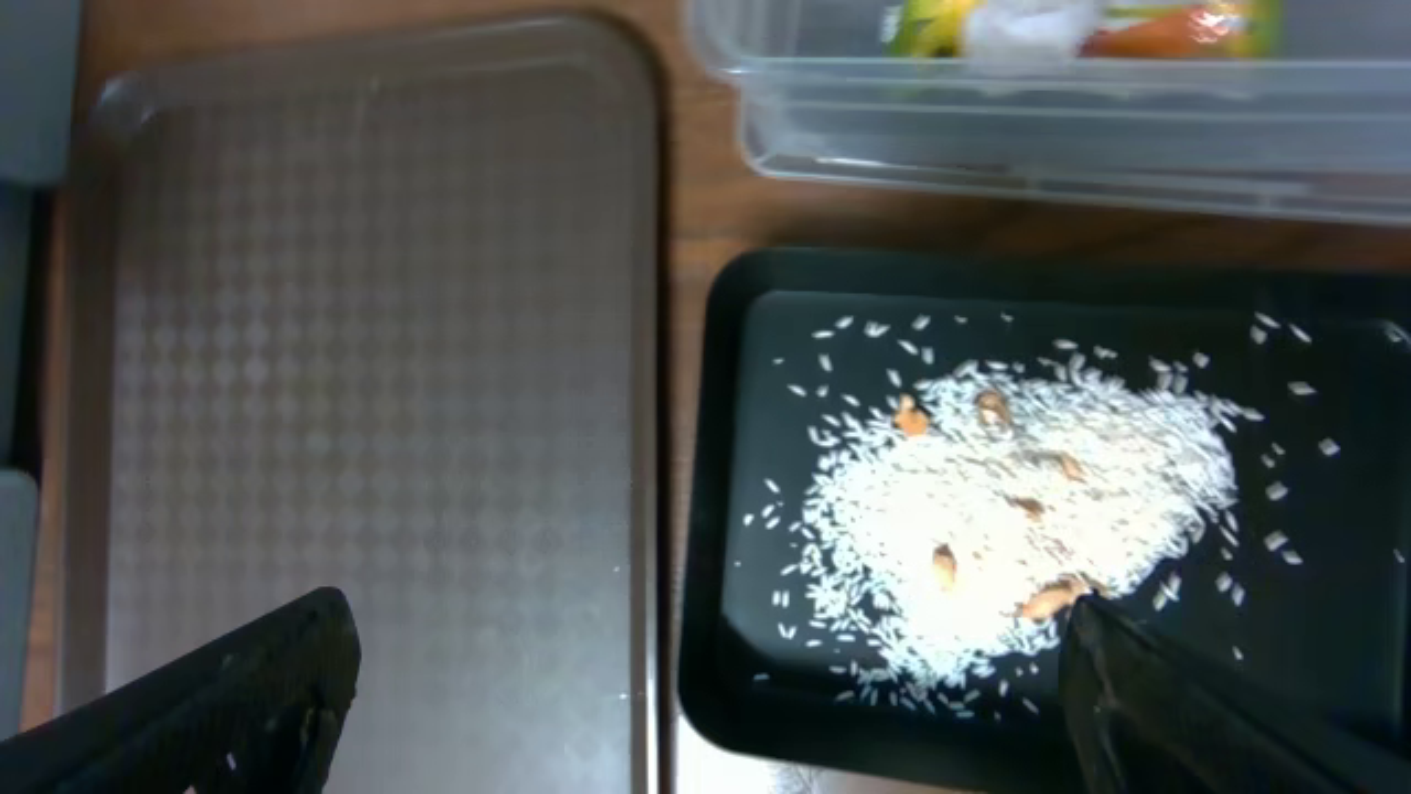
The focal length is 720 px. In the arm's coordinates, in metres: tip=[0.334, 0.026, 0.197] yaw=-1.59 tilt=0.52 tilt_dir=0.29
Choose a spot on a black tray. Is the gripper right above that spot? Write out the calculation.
Black tray: at (1315, 629)
Where the gripper would land: (786, 509)
Error right in the picture ≈ 0.196 m
Error up in the picture ≈ -0.040 m
Picture right, in the arm's axes = (cos(yaw), sin(yaw)) = (cos(-1.59), sin(-1.59)) = (-0.019, -1.000)
Picture up, in the arm's axes = (-sin(yaw), cos(yaw)) = (1.000, -0.019)
Move = error right × picture right + error up × picture up = 0.196 × (-0.019, -1.000) + (-0.040) × (1.000, -0.019) = (-0.044, -0.195) m
Goal = tip + move = (0.334, 0.026) + (-0.044, -0.195) = (0.290, -0.169) m
Length of the move = √((-0.044)² + (-0.195)²) = 0.200 m
Lined up (within 0.02 m)? 0.200 ≥ 0.02, so no
